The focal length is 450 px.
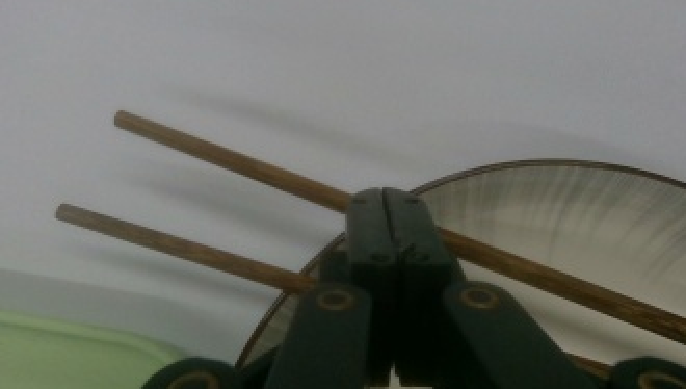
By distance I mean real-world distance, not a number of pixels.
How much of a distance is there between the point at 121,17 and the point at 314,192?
95 mm

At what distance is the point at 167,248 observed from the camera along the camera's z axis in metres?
0.160

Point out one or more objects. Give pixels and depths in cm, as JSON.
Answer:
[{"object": "plate", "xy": [626, 225], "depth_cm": 16.0}]

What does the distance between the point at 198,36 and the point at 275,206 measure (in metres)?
0.068

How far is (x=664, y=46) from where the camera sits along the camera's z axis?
6.39 inches

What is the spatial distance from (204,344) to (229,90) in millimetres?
90

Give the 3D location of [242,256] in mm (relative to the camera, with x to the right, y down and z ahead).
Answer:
(-36, 22, 162)

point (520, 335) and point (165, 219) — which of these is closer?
point (520, 335)

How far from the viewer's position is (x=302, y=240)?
0.164 m

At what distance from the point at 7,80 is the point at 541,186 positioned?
19.4 centimetres

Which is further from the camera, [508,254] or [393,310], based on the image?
[508,254]

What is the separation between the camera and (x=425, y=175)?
0.164 meters

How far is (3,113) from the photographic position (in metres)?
0.159

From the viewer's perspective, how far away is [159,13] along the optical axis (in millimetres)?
163

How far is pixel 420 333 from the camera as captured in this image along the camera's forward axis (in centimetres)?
7.8

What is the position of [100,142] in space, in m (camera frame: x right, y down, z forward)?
(-0.087, -0.019, 0.161)

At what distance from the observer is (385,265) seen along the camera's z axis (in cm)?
7.7
